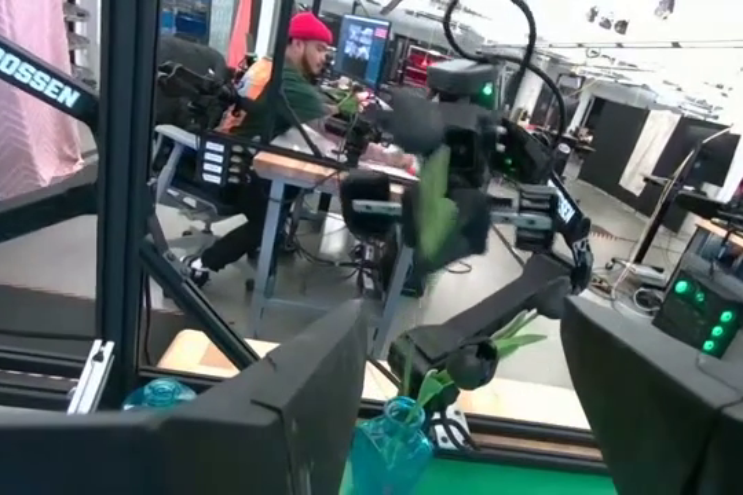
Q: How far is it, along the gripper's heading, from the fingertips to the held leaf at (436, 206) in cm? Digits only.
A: 25.1
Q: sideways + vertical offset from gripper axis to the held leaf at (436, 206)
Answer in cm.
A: 0.7 right, then 4.3 down
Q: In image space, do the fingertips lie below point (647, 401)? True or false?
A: false
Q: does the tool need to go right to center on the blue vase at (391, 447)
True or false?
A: false
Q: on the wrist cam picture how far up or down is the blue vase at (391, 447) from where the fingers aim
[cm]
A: 30.9 down
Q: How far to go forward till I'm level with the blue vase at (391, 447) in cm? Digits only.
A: 26.7
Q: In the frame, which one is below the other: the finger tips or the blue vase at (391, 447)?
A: the blue vase at (391, 447)
